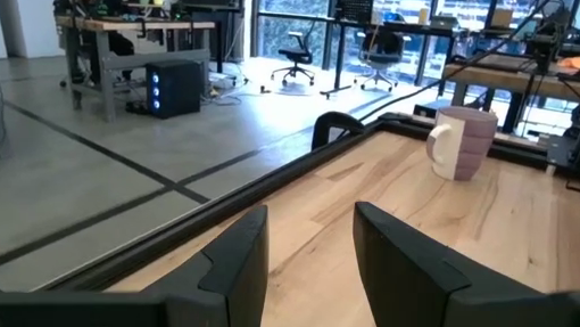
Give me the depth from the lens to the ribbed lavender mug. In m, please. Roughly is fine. About 0.5 metres.
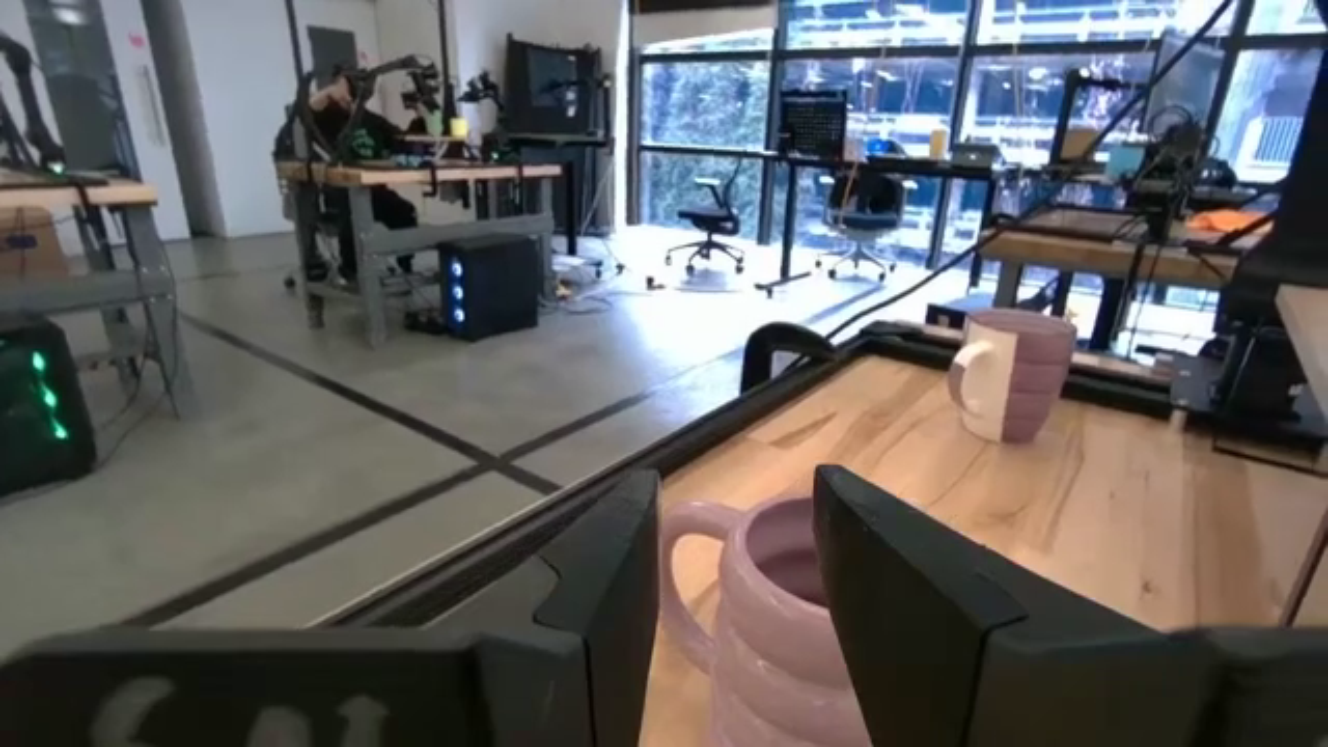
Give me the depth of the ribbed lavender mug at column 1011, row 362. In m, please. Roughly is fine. About 0.5 metres.
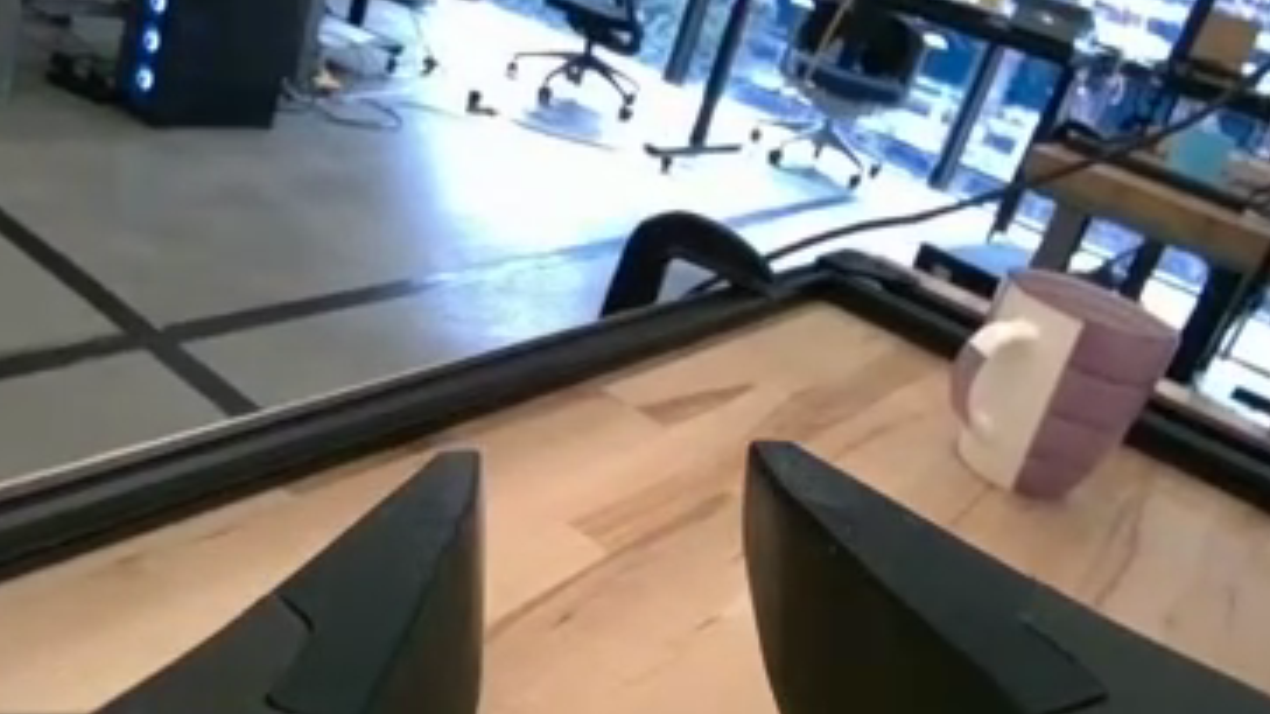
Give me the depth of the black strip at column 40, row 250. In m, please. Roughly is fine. About 2.4 metres.
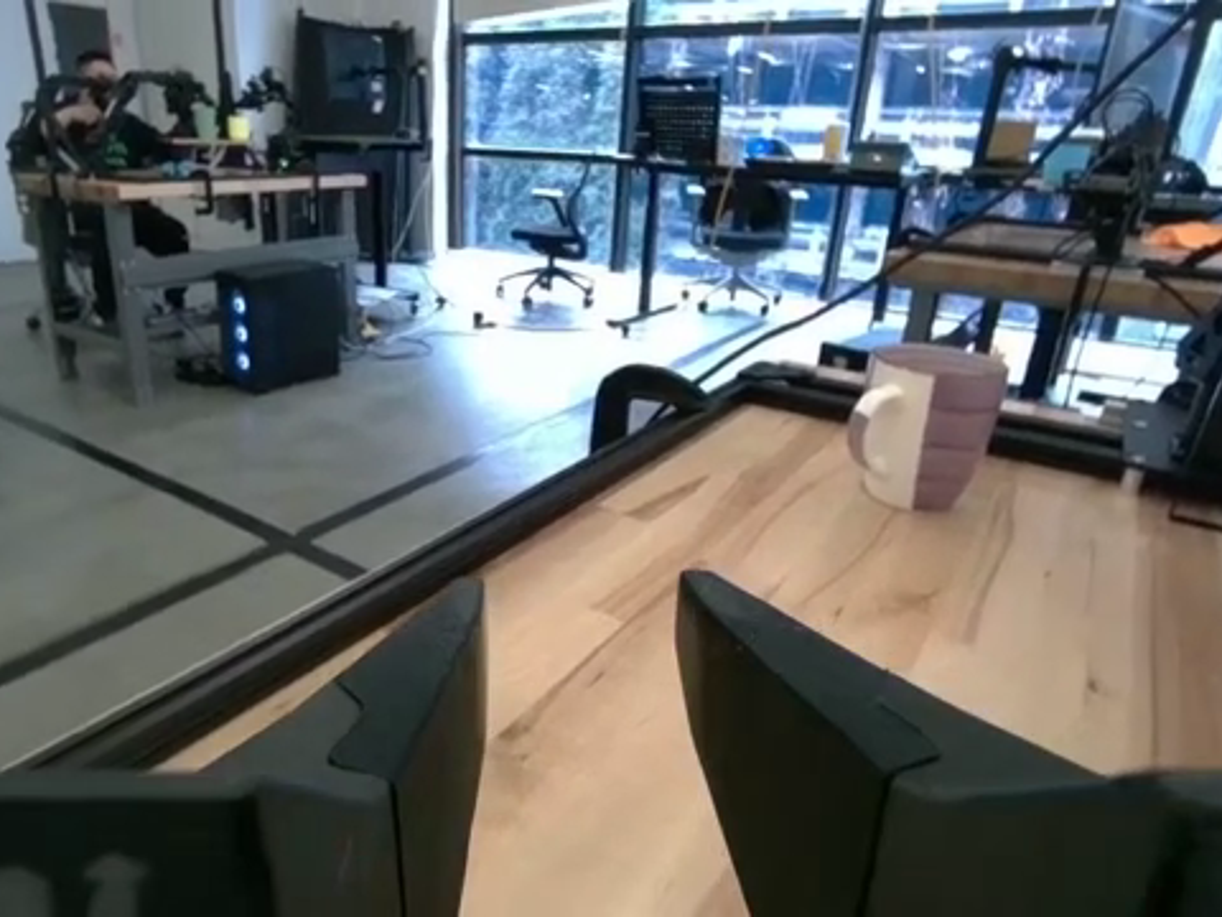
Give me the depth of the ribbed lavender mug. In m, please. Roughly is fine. About 0.5 metres.
